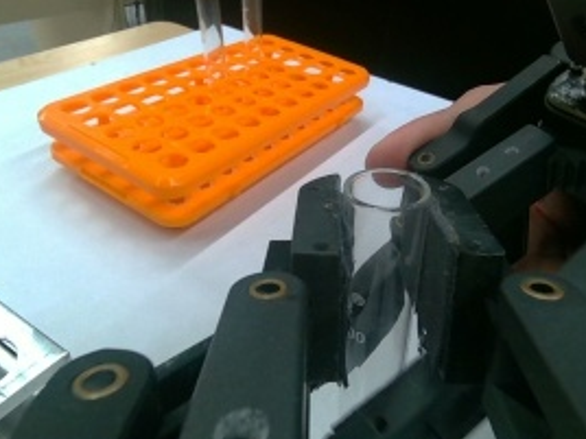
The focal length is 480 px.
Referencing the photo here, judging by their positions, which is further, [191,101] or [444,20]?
[444,20]

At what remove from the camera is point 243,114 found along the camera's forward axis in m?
0.334

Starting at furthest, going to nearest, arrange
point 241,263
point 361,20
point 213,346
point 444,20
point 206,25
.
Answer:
point 361,20, point 444,20, point 206,25, point 241,263, point 213,346

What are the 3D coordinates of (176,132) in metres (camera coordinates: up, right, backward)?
(0.056, -0.075, -0.310)

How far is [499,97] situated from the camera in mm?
128

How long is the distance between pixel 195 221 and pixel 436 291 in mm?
251

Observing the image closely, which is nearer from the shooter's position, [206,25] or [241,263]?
[241,263]

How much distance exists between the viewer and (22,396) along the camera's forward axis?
14.2 cm

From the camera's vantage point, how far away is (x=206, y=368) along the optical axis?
0.058 metres

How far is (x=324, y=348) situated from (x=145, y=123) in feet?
0.888

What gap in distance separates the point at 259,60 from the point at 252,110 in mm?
99

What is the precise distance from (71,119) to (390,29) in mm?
954

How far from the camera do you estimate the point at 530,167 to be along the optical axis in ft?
0.386

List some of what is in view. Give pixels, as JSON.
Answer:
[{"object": "clear test tube", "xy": [374, 265]}]

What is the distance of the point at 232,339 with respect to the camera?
0.063 m

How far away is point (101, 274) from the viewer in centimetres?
27.5

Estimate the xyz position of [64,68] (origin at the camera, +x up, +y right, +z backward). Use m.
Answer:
(0.161, -0.243, -0.519)

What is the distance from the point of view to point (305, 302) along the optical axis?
0.230 feet
